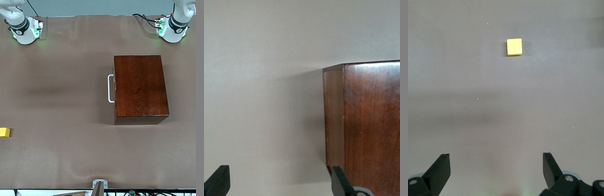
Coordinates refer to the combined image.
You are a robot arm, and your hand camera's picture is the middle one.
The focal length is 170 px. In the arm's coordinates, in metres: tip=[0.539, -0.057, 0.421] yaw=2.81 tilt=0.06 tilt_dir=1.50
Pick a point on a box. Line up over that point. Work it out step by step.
Box: pixel (384, 130)
Where the gripper would land: (286, 109)
Offset right in the image ≈ 0.221 m
Offset up in the image ≈ -0.021 m
Image right, in the arm's axes = (cos(yaw), sin(yaw)) = (cos(2.81), sin(2.81)) = (-0.946, 0.326)
Image up, in the arm's axes = (-sin(yaw), cos(yaw)) = (-0.326, -0.946)
Move = offset right * image right + offset up * image up = 0.221 * (-0.946, 0.326) + (-0.021) * (-0.326, -0.946) = (-0.202, 0.092) m
New position = tip + move = (0.539, -0.057) + (-0.202, 0.092) = (0.337, 0.035) m
Length of the move = sqrt((-0.202)^2 + 0.092^2) = 0.222 m
Lined up before the move (within 0.02 m)? 0.222 >= 0.02, so no
